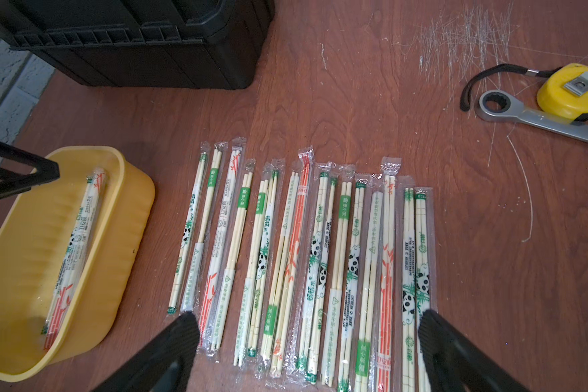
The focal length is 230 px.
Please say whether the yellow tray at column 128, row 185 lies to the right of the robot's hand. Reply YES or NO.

NO

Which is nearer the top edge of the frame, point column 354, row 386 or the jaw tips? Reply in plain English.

The jaw tips are closer to the top edge than point column 354, row 386.

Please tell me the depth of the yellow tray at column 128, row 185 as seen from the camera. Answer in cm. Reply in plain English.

I'd estimate 28.1 centimetres.

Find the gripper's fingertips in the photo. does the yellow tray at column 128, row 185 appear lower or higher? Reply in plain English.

The yellow tray at column 128, row 185 is higher in the photo.

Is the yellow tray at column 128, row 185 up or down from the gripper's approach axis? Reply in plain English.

You'd move down.

